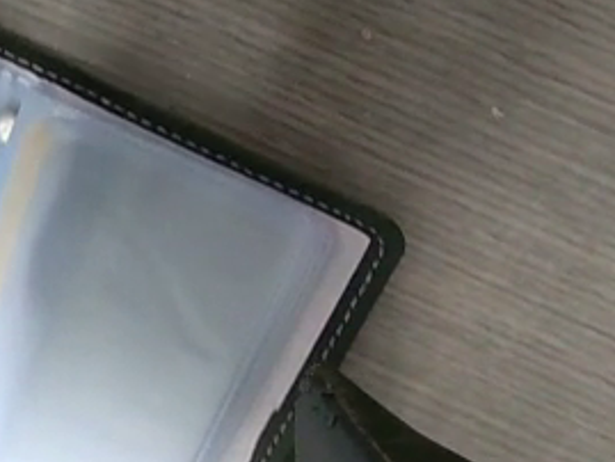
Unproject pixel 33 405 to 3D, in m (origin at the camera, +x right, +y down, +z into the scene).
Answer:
(-0.056, 0.036, 0.177)

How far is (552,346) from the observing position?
180mm

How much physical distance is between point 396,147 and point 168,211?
0.144 ft

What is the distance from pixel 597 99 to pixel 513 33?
0.062 feet

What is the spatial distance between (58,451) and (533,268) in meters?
0.101

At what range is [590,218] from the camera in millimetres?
174

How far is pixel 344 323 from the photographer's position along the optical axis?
0.178m

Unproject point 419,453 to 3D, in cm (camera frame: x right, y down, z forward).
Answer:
(1.2, 2.5, 10.5)

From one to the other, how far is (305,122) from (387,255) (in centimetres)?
2.9

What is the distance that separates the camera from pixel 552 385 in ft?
0.598

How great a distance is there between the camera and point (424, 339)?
0.180 m

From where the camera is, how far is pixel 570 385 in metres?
0.182

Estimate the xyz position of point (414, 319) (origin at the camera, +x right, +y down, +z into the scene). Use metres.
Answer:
(0.020, 0.017, 0.179)

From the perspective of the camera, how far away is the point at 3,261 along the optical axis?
0.170m

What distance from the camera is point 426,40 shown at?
0.547ft

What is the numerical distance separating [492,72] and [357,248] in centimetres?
3.9

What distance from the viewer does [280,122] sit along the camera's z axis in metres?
0.170

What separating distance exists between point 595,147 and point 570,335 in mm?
36
